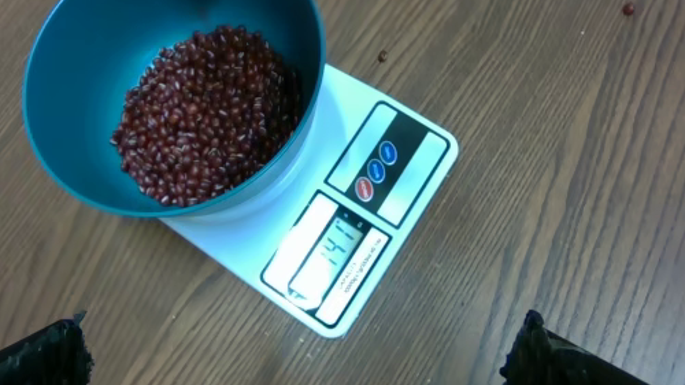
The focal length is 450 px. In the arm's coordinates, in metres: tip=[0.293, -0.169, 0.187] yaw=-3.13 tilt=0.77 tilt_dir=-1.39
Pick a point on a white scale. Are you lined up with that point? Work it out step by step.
White scale: at (308, 240)
Going straight down, the gripper lands at: (354, 335)
Offset right in the image ≈ -0.026 m
Offset up in the image ≈ 0.056 m
Image right, in the arm's axes = (cos(yaw), sin(yaw)) = (cos(-3.13), sin(-3.13)) = (-1.000, -0.012)
Image up, in the arm's axes = (-sin(yaw), cos(yaw)) = (0.012, -1.000)
Move = offset right × image right + offset up × image up = -0.026 × (-1.000, -0.012) + 0.056 × (0.012, -1.000) = (0.027, -0.056) m
Goal = tip + move = (0.293, -0.169) + (0.027, -0.056) = (0.320, -0.225) m
Length of the move = √(0.027² + (-0.056)²) = 0.062 m
Lined up (within 0.02 m)? 0.062 ≥ 0.02, so no
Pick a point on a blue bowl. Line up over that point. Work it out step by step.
Blue bowl: at (134, 8)
Going straight down, the gripper lands at: (354, 335)
Offset right in the image ≈ -0.132 m
Offset up in the image ≈ 0.198 m
Image right, in the arm's axes = (cos(yaw), sin(yaw)) = (cos(-3.13), sin(-3.13)) = (-1.000, -0.012)
Image up, in the arm's axes = (-sin(yaw), cos(yaw)) = (0.012, -1.000)
Move = offset right × image right + offset up × image up = -0.132 × (-1.000, -0.012) + 0.198 × (0.012, -1.000) = (0.134, -0.196) m
Goal = tip + move = (0.293, -0.169) + (0.134, -0.196) = (0.427, -0.365) m
Length of the move = √(0.134² + (-0.196)²) = 0.237 m
Lined up before the move (within 0.02 m)? 0.237 ≥ 0.02, so no
